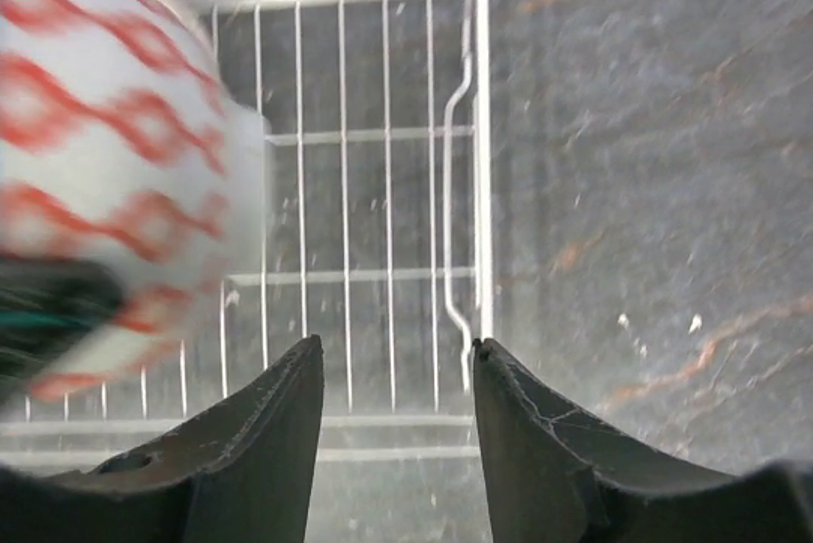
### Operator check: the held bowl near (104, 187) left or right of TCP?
left

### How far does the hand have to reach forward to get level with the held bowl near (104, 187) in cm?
0.8 centimeters

